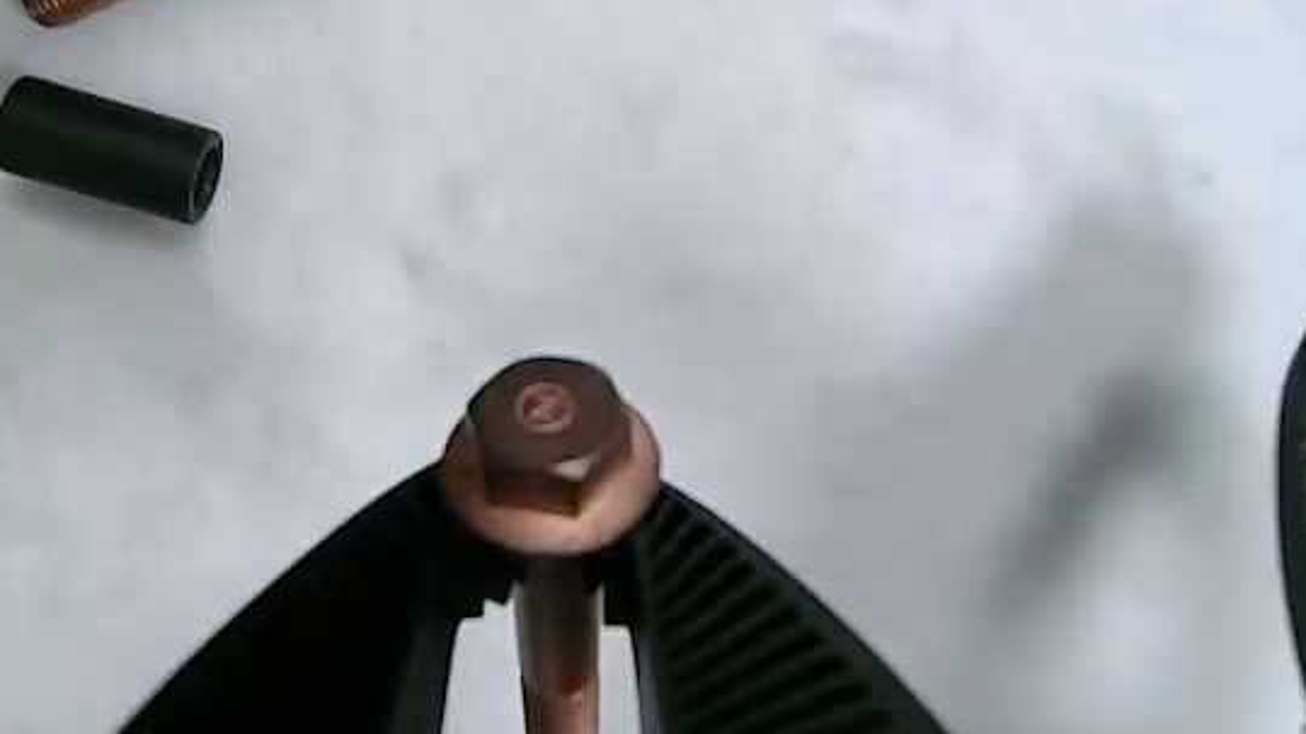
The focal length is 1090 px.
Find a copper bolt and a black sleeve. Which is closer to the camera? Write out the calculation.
Copper bolt: pixel (548, 454), depth ~ 11.2 cm
Black sleeve: pixel (107, 148), depth ~ 19.3 cm
Compare the depths: 11.2 < 19.3
Closer: copper bolt
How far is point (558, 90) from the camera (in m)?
0.208
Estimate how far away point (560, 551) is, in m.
0.115
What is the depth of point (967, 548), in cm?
23.4
